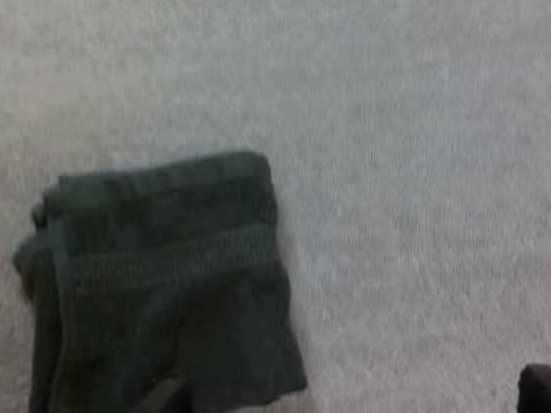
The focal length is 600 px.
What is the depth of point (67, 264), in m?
0.326
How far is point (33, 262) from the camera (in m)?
0.329
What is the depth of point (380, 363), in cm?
34.9
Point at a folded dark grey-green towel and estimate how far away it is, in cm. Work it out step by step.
Location: (167, 274)
Edges: (34, 309), (287, 274)
Size in the image = sqrt((287 - 34)**2 + (309 - 274)**2) = 255 px
Actual size ~ 13.5 cm
Depth = focal length * actual size / size in the image = 600 * 13.5 / 255 = 31.8 cm
